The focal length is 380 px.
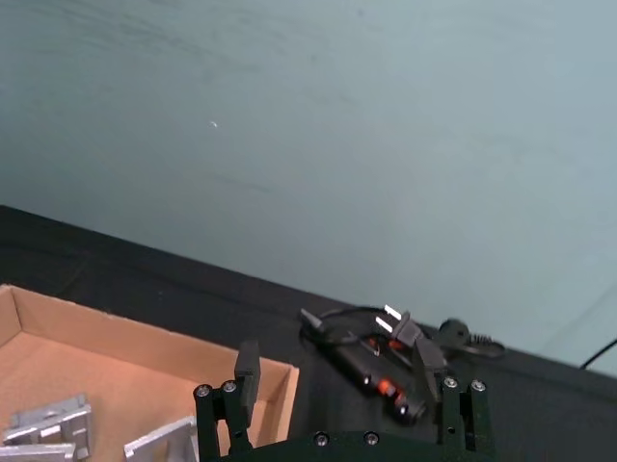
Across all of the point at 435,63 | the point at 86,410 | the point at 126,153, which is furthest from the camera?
the point at 126,153

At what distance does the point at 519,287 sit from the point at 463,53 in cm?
42.6

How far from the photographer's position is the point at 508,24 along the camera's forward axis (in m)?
0.500

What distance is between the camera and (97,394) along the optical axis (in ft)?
0.778

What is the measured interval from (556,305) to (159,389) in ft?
2.369

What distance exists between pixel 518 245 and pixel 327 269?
0.337m

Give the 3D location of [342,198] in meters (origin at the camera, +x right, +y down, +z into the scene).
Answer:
(0.059, -0.057, 0.648)

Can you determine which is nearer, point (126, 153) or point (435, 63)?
point (435, 63)

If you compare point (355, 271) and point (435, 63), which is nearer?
point (435, 63)

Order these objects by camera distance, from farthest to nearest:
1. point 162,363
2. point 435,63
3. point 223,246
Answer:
point 223,246, point 435,63, point 162,363

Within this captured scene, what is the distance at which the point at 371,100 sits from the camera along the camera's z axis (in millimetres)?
567

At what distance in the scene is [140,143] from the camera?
25.20 inches

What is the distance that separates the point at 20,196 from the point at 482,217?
851 mm

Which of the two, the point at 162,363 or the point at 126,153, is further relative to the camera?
the point at 126,153

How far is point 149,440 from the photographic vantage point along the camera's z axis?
0.588ft

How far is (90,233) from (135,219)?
368 millimetres

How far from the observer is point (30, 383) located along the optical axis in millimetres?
232

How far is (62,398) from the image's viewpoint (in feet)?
0.749

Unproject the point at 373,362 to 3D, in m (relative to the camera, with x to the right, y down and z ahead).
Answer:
(0.050, 0.100, 0.290)

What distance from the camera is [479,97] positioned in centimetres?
54.8

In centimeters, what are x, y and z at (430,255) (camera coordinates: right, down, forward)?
(22.1, 4.3, 68.2)

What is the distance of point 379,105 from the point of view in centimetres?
56.9

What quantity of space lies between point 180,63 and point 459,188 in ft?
1.569
